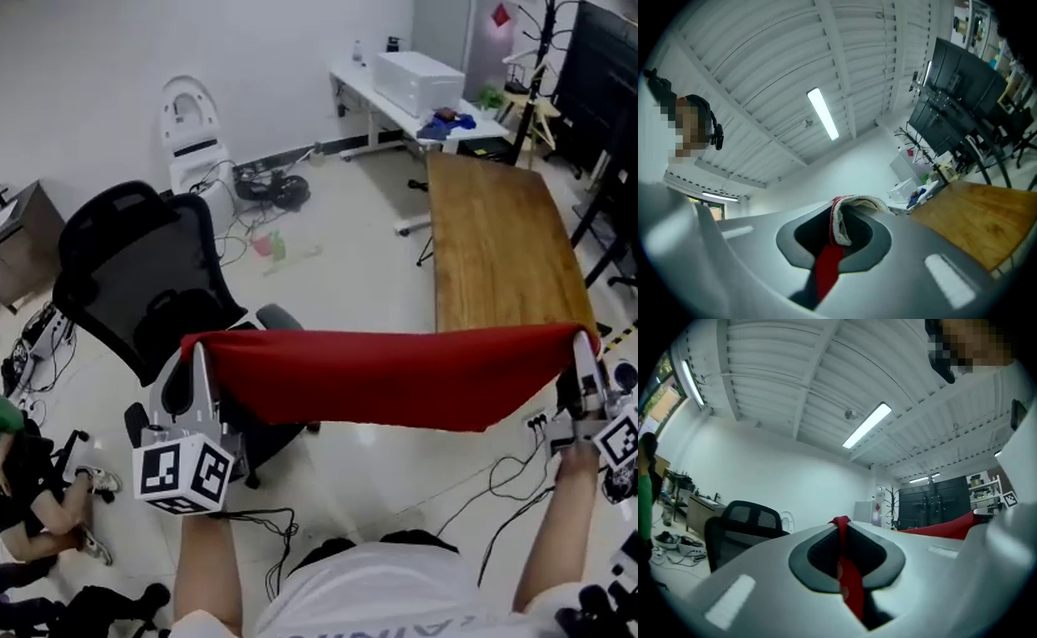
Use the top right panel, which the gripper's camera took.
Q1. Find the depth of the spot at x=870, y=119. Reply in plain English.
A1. In this image, the depth of the spot at x=870, y=119 is roughly 2.681 m.

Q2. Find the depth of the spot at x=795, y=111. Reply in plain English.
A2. In this image, the depth of the spot at x=795, y=111 is roughly 1.528 m.

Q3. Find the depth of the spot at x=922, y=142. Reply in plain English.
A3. In this image, the depth of the spot at x=922, y=142 is roughly 1.910 m.

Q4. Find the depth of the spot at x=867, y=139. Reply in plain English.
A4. In this image, the depth of the spot at x=867, y=139 is roughly 2.645 m.

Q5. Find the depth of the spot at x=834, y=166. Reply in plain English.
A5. In this image, the depth of the spot at x=834, y=166 is roughly 2.503 m.

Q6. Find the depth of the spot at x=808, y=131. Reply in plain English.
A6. In this image, the depth of the spot at x=808, y=131 is roughly 2.008 m.

